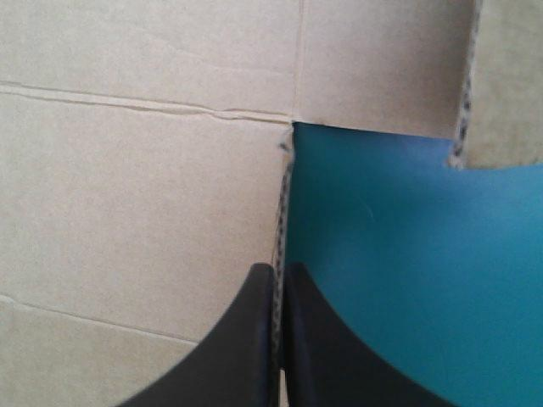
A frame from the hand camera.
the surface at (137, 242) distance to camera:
19.5 cm
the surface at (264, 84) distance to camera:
16.8 cm
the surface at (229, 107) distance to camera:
17.3 cm
